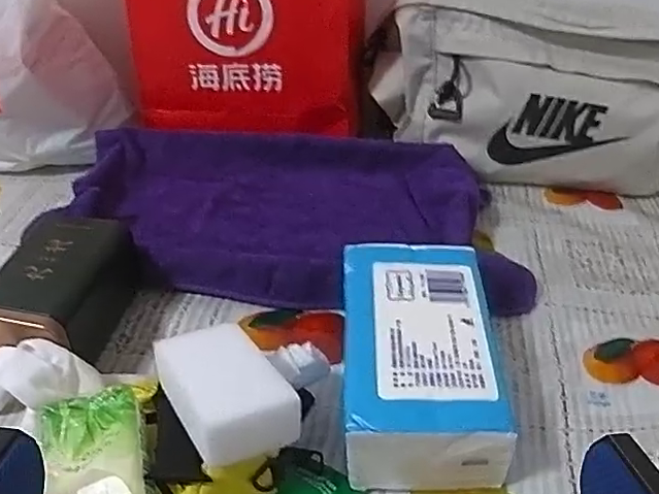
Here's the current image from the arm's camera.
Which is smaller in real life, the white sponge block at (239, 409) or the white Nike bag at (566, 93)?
white sponge block
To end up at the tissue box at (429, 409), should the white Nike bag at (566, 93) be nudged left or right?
left
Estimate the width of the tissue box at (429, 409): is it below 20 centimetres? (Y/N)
Y
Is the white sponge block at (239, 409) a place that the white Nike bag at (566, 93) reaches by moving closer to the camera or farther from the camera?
closer
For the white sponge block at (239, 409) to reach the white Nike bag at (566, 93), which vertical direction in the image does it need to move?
up
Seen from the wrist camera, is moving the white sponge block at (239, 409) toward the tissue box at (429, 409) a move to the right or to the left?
right
